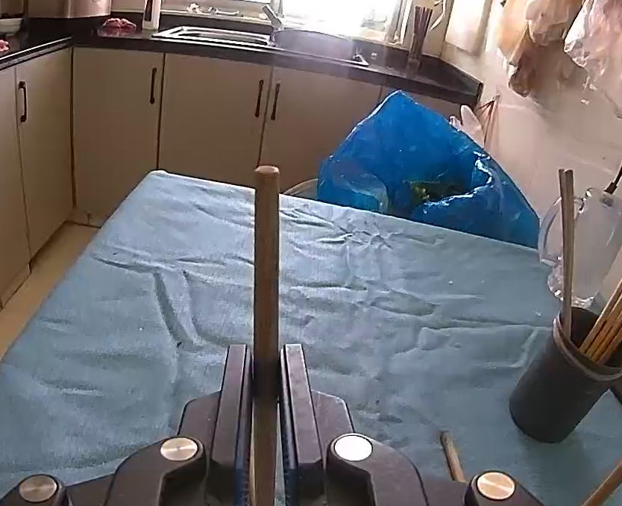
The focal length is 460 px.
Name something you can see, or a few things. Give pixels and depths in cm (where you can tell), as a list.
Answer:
- dark cup [560, 398]: 33.1 cm
- clear glass pitcher [587, 248]
- loose chopstick [453, 454]: 32.7 cm
- blue cloth [136, 337]: 36.5 cm
- blue plastic bag [419, 173]: 91.8 cm
- single wooden chopstick [268, 263]: 10.3 cm

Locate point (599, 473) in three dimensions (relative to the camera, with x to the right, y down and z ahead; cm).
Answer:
(27.3, 20.4, 32.7)

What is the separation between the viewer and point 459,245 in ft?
2.094

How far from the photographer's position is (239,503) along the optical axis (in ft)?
0.228

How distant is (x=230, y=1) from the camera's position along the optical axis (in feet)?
6.099

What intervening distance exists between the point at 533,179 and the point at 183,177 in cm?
86.7

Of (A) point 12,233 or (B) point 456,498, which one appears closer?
(B) point 456,498

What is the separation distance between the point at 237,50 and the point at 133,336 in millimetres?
1261

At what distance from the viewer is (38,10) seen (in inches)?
48.57

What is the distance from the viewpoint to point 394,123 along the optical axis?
33.63 inches

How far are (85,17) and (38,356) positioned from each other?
4.787ft

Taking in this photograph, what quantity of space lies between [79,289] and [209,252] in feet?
0.499

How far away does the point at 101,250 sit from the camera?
0.449 m

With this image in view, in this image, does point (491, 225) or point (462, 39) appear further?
point (462, 39)

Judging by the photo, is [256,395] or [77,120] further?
[77,120]

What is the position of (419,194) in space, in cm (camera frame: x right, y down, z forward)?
(23.0, -12.2, 94.2)

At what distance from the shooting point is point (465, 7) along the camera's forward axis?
1.512 metres

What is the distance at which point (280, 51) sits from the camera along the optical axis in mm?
1408
